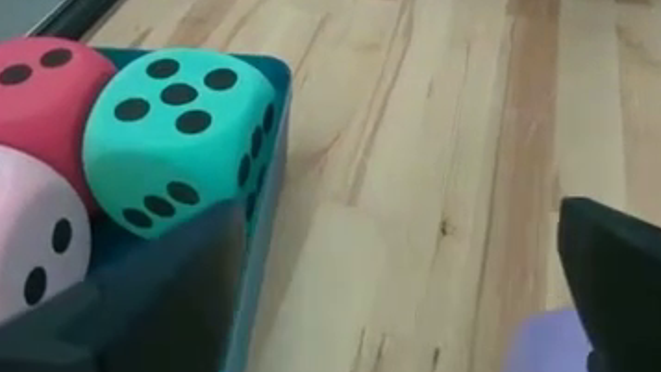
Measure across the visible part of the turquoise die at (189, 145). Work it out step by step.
Actual span ≈ 8.8 cm
Edges: (88, 123), (267, 163)
Span in pixels = √((267 − 88)² + (163 − 123)²) = 183 px
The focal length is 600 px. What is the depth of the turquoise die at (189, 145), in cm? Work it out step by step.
Depth = focal length × actual span ÷ span in pixels = 600 × 8.8 ÷ 183 = 28.9 cm
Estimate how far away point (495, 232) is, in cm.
33.9
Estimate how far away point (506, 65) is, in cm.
44.2
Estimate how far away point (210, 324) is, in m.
0.09
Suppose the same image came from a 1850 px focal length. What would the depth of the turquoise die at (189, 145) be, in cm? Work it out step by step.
Depth = focal length × actual span ÷ span in pixels = 1850 × 8.8 ÷ 183 = 89.0 cm
